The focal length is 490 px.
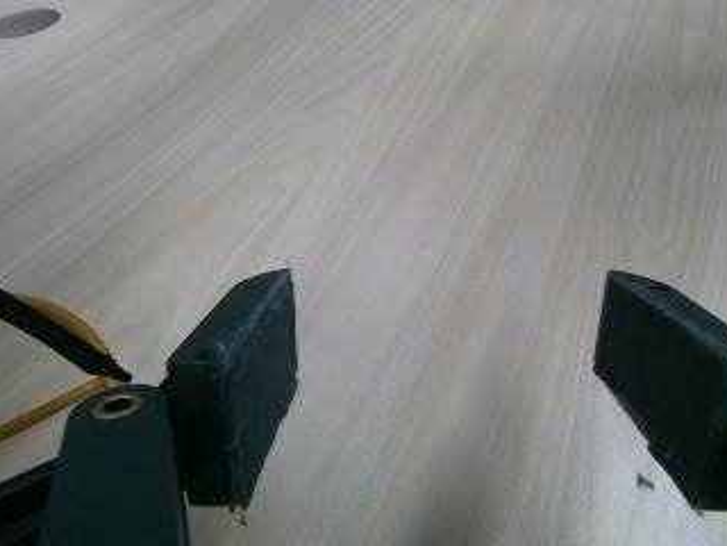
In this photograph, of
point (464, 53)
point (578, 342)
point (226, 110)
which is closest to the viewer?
point (578, 342)

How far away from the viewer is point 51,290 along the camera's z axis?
0.208 metres

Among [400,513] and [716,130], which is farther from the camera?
[716,130]

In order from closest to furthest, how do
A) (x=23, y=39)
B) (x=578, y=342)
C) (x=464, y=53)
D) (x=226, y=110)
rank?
(x=578, y=342)
(x=226, y=110)
(x=464, y=53)
(x=23, y=39)

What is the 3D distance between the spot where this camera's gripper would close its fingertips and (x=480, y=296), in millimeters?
76

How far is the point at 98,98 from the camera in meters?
0.302

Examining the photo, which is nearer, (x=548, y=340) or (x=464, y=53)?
(x=548, y=340)

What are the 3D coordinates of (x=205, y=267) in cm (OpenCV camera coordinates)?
(-6.4, -0.2, 20.7)

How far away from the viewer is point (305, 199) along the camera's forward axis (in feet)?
0.749

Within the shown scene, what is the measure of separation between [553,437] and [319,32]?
0.974ft

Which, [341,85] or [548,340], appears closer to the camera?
[548,340]

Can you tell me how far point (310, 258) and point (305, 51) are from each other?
17.8 centimetres

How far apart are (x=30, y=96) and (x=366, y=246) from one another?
245mm

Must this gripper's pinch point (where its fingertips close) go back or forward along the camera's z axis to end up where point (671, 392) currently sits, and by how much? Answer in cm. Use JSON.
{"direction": "back", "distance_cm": 3.5}

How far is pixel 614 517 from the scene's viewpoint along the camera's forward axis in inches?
5.17

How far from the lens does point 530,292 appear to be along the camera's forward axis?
0.183m

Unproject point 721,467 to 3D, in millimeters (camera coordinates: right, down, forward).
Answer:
(53, 29, 68)

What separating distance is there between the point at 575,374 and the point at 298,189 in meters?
0.144

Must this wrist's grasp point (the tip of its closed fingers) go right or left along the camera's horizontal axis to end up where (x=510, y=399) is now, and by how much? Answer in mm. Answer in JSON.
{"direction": "right", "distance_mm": 29}

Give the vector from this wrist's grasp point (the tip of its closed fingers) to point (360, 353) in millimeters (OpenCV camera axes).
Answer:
(-20, 21, 62)

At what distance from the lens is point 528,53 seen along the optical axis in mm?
297

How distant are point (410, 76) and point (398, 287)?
0.520ft

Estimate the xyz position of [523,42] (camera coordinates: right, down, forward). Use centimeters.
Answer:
(10.3, -14.8, 30.7)

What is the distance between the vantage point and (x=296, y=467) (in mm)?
151

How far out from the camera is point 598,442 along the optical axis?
14.5cm

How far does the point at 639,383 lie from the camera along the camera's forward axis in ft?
0.283

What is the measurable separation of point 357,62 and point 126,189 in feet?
0.507
